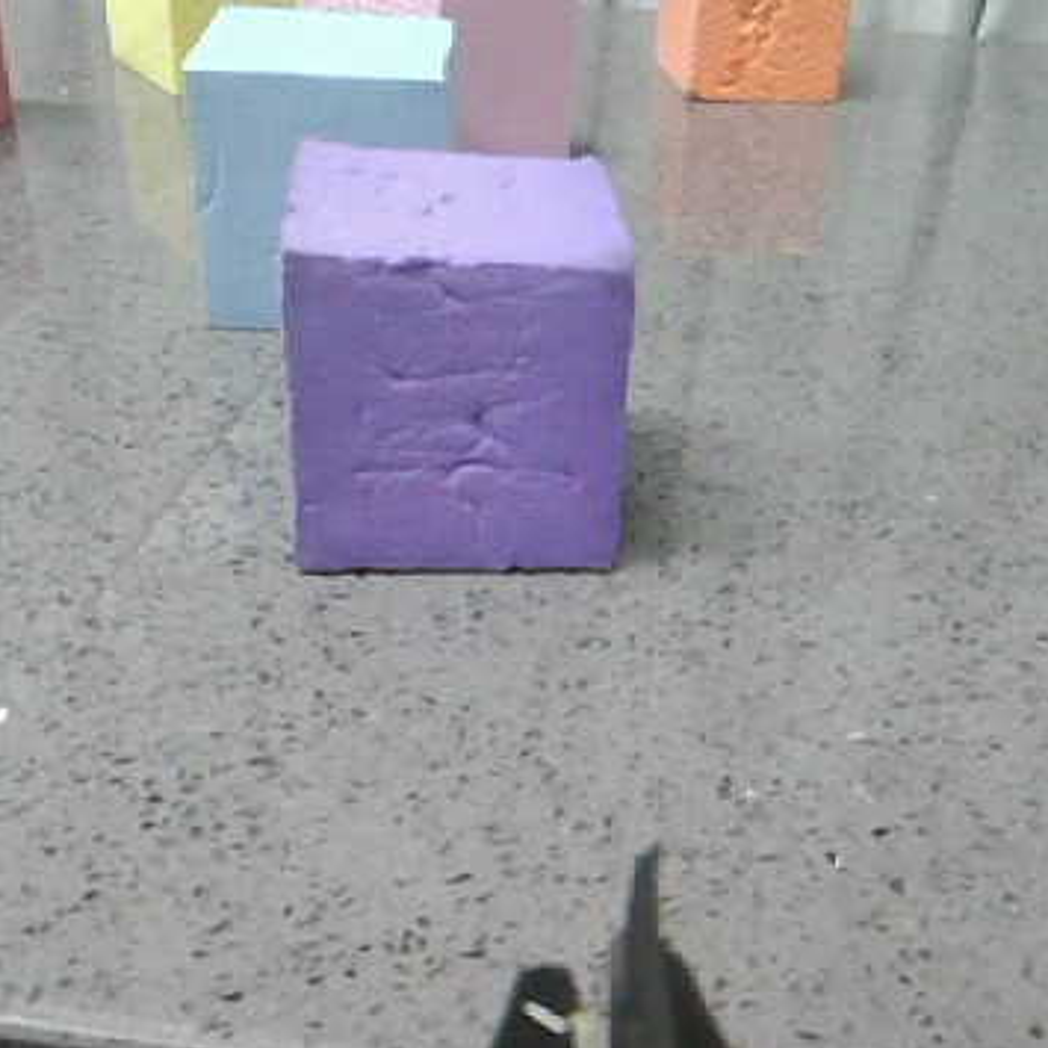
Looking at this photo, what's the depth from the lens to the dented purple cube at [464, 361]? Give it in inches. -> 9.6
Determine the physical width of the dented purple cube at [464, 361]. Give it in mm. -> 58
